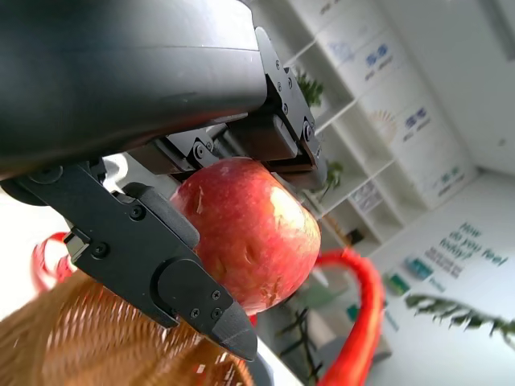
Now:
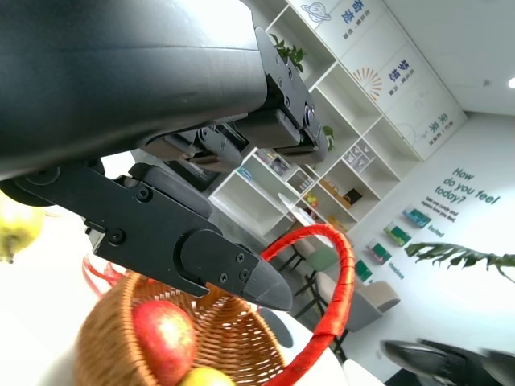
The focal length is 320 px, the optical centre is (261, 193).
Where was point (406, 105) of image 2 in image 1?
[419, 153]
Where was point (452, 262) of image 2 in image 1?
[454, 321]
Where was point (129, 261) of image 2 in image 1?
on the gripper
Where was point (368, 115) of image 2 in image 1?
[380, 157]
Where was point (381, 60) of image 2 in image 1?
[399, 106]
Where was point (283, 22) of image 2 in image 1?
[308, 56]
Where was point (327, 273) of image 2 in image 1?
[319, 312]
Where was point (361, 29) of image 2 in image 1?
[383, 73]
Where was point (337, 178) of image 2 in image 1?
[341, 215]
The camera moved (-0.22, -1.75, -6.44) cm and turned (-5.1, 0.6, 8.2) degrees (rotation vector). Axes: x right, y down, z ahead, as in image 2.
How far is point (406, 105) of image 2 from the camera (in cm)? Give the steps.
Same point in image 1: (419, 153)
Lens distortion: small
Without the rotation = (419, 153) rotated by (5.1, -0.6, -8.2) degrees = (408, 102)
Shift in y = 102 - 105 = -3 px, too small to triangulate
Estimated depth ≈ 362.9 cm
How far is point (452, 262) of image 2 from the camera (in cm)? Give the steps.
Same point in image 1: (454, 321)
Lens distortion: small
Without the rotation = (454, 321) rotated by (5.1, -0.6, -8.2) degrees = (458, 261)
Shift in x = 458 - 452 = 6 px, too small to triangulate
Estimated depth ≈ 175.6 cm
